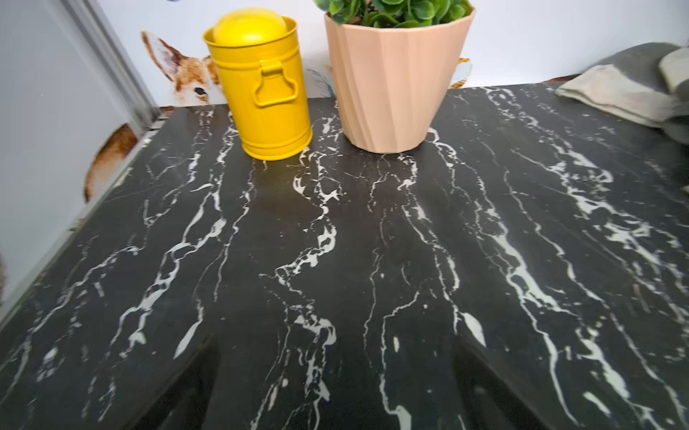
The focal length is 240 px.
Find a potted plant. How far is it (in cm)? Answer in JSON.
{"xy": [395, 74], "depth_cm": 20.8}
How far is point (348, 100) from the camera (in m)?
0.248
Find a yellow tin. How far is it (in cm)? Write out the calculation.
Location: (261, 85)
Edges: (226, 97), (302, 69)
Size in pixels = sqrt((302 - 226)^2 + (97 - 69)^2) = 81 px
Real size: about 8.2 cm
Distance from the camera = focal length * real size / size in pixels = 240 * 8.2 / 81 = 24.3 cm
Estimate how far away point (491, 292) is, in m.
0.177
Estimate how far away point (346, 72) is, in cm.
22.7
